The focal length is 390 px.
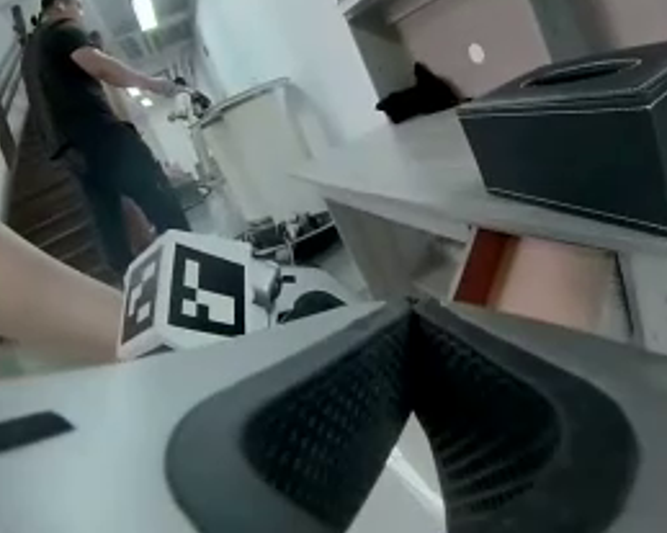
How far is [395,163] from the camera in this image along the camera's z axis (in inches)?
26.24

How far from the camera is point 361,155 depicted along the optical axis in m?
0.858

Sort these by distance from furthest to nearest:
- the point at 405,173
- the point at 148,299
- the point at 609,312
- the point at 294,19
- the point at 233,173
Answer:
the point at 233,173
the point at 294,19
the point at 405,173
the point at 609,312
the point at 148,299

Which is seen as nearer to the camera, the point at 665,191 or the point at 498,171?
the point at 665,191

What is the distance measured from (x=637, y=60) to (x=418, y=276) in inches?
42.03

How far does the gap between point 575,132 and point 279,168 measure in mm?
1820

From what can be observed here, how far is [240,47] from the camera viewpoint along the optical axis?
9.057 feet

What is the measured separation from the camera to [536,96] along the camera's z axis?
236mm

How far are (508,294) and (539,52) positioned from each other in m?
0.518

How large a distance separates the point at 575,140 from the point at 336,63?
1.479m

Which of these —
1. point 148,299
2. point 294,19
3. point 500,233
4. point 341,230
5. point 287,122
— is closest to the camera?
point 148,299

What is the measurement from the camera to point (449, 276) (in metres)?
1.138

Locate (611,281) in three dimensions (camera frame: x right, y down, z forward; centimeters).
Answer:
(23.7, 3.0, 29.8)

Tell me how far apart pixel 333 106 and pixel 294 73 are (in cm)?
43.5

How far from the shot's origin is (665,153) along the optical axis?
0.159 m

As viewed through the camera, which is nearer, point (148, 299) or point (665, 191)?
point (665, 191)

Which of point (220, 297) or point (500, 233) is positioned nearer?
point (220, 297)

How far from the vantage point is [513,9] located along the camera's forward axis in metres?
0.598

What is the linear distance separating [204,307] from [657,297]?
38.5cm

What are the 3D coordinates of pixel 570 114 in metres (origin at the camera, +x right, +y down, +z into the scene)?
(0.151, -0.089, 0.204)

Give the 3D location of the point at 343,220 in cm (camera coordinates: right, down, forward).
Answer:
(2.8, -13.0, 113.5)

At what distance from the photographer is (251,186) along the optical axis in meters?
2.500

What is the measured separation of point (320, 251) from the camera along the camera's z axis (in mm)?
1744
